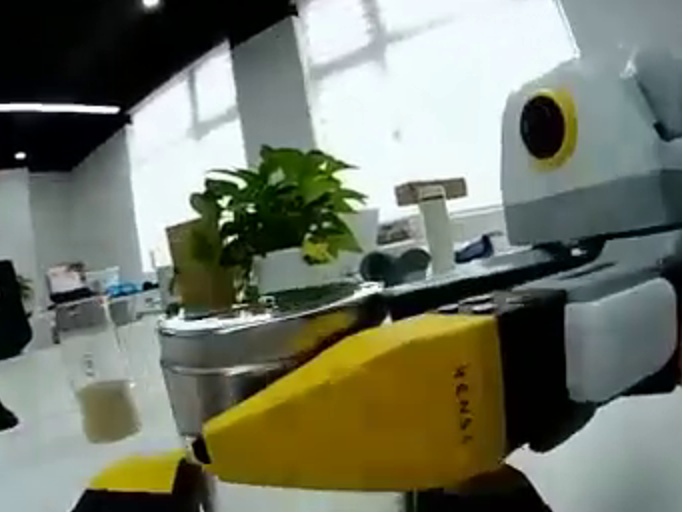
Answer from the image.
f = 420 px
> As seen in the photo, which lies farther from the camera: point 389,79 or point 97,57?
Point 97,57
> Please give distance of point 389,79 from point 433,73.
0.29m
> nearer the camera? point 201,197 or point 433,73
Point 201,197
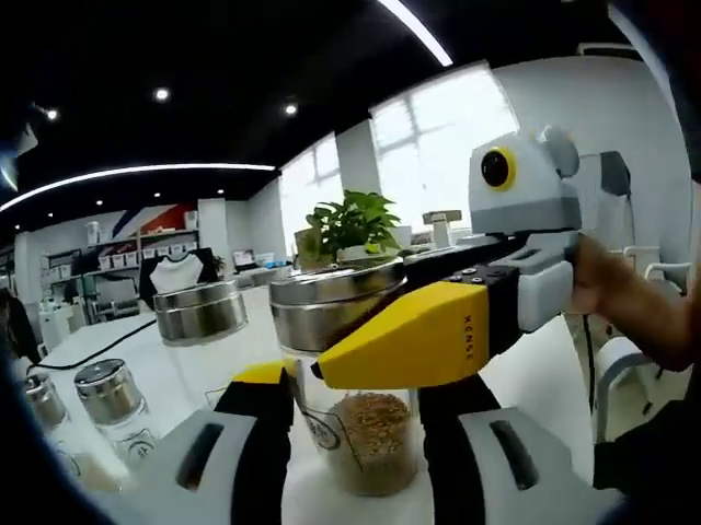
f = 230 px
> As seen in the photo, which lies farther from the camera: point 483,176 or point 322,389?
Point 483,176
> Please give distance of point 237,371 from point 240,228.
5.48m
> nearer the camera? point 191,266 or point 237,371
Point 237,371
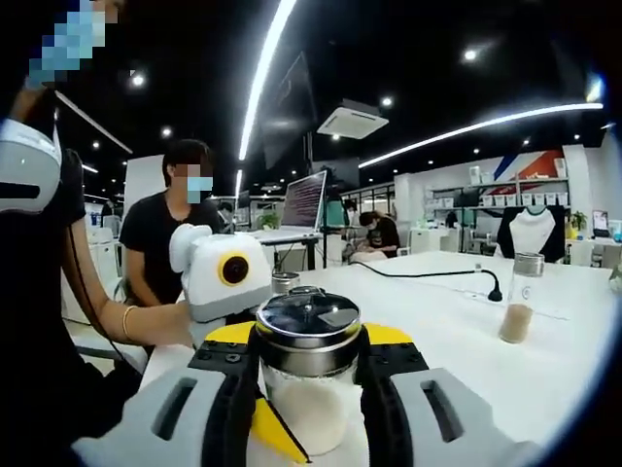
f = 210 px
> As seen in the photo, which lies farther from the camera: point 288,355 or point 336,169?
Point 336,169
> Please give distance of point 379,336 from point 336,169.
2.13m
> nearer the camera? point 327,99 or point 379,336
Point 379,336
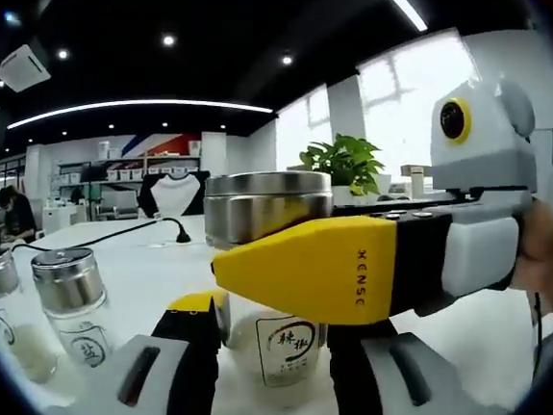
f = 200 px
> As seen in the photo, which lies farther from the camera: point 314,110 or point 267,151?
Point 267,151
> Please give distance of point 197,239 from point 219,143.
5.06m
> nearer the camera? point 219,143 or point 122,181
Point 122,181
